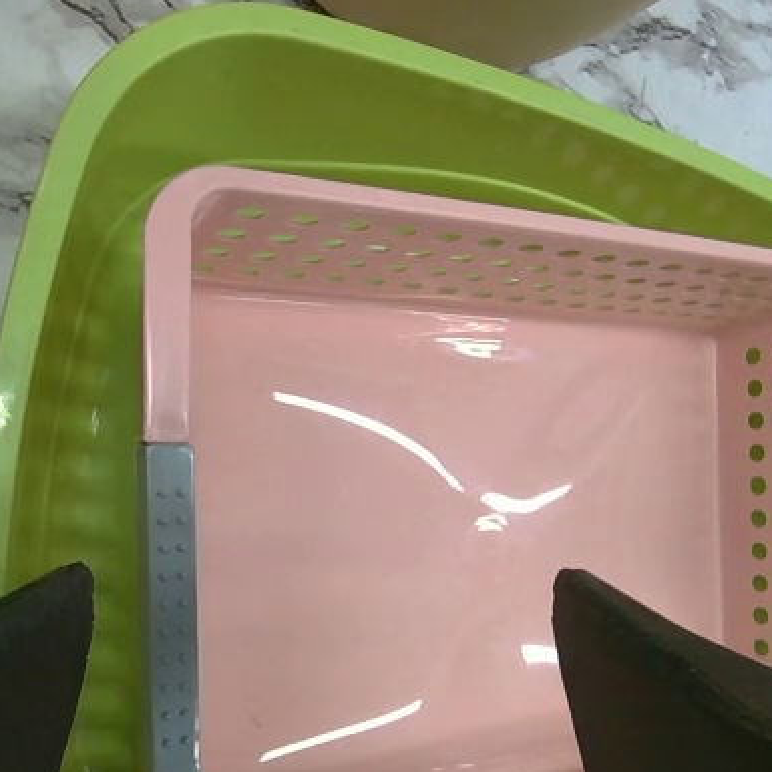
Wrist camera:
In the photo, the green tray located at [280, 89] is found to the left of the gripper.
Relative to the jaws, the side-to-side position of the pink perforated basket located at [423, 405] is 3 cm to the right.
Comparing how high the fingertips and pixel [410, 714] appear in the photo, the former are higher.
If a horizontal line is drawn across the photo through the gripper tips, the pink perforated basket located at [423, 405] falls above it.
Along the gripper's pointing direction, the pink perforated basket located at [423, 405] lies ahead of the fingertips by 14 cm.
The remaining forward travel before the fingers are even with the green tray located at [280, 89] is 13 cm.
